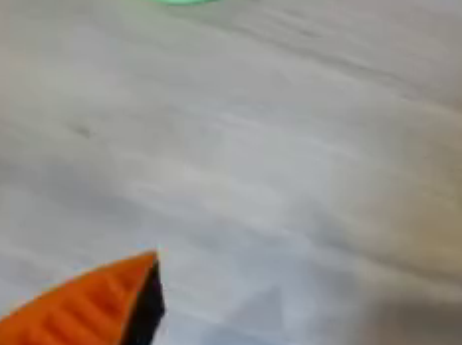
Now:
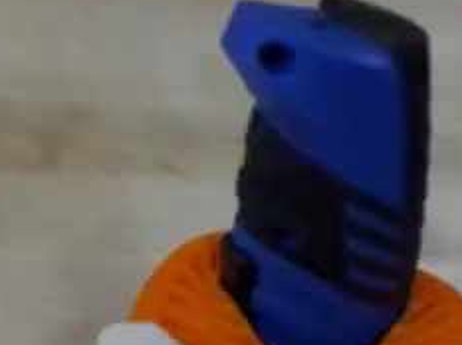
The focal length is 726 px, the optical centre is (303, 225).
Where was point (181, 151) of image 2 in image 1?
out of view
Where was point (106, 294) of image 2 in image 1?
out of view
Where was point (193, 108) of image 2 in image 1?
out of view
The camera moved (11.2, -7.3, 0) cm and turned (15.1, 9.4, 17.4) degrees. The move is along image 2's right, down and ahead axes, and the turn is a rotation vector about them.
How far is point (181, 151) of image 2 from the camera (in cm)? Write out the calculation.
Match in image 1: out of view, so can't triangulate
Depth by eye ≈ 45.9 cm
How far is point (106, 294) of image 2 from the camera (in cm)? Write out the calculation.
Match in image 1: out of view, so can't triangulate
Depth by eye ≈ 42.5 cm
